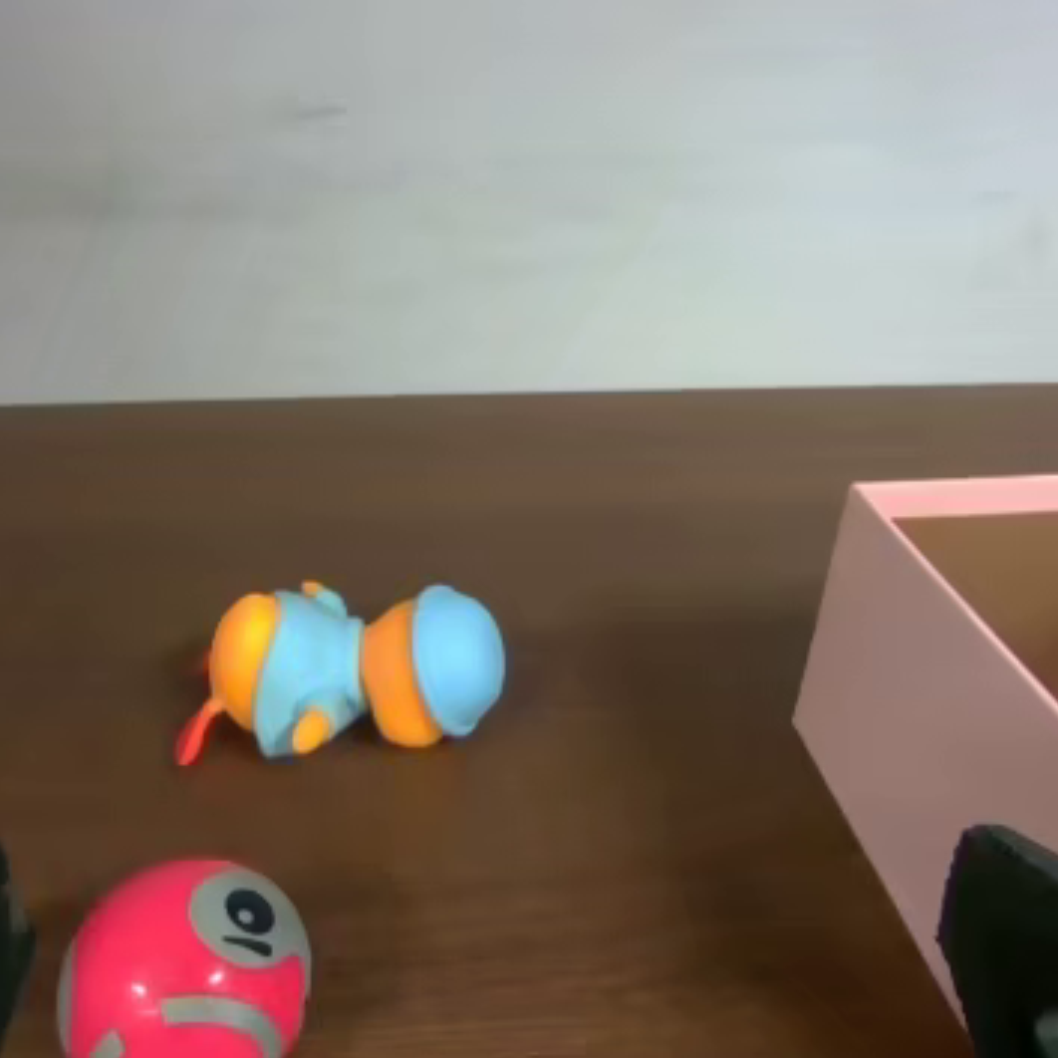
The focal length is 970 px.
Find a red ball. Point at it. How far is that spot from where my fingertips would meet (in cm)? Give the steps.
Where the fingertips would meet: pixel (483, 883), depth ≈ 9.5 cm
Red ball: pixel (186, 957), depth ≈ 21.4 cm
Forward = object depth - fingertip depth = 21.4 - 9.5 = 11.9 cm
Right of the fingertips ≈ -6.7 cm
Down from the fingertips ≈ 5.9 cm
Distance = √(forward² + right² + down²) = √(11.9² + (-6.7)² + 5.9²) = 14.9 cm
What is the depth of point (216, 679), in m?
0.342
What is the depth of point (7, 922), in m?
0.093
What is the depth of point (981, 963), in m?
0.089
